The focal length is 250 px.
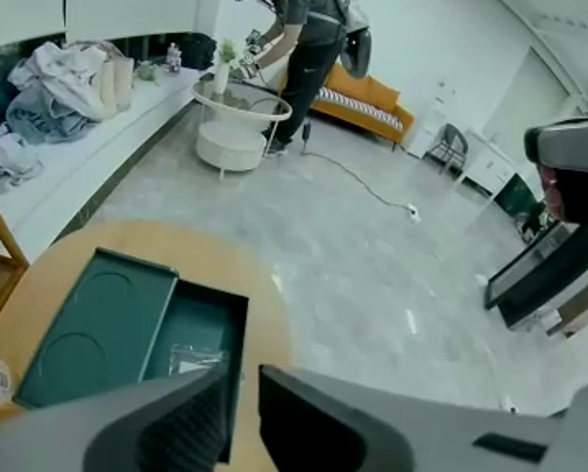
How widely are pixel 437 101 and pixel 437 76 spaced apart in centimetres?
35.5

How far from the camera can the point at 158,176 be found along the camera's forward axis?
124.9 centimetres

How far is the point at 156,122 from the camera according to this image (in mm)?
1365

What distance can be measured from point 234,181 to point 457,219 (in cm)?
238.3

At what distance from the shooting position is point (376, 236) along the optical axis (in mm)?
1651

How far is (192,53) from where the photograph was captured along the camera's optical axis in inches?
68.09

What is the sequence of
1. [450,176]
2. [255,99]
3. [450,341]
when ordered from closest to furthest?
1. [450,341]
2. [255,99]
3. [450,176]

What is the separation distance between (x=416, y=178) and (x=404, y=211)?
108.1 cm

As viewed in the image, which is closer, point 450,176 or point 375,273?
point 375,273

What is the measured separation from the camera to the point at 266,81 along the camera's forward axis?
3146mm

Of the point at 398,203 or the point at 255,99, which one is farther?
the point at 398,203

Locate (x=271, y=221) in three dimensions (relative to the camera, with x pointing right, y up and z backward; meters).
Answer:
(-0.119, 0.081, -1.350)

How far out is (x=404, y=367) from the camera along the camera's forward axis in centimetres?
103.3

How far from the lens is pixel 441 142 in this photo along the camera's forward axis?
3.617 metres

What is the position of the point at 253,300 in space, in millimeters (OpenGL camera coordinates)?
(-74, -121, -454)

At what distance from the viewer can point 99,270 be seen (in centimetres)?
29.3

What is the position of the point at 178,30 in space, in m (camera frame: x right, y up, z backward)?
(-0.834, 1.668, -1.518)

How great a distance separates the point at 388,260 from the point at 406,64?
3.016 meters

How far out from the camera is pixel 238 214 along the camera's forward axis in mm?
1284

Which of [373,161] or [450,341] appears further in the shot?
[373,161]

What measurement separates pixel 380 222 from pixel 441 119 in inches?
104.88

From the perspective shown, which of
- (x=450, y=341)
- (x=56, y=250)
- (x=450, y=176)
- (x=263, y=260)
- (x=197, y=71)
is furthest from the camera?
(x=450, y=176)

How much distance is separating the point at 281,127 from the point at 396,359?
168.1cm
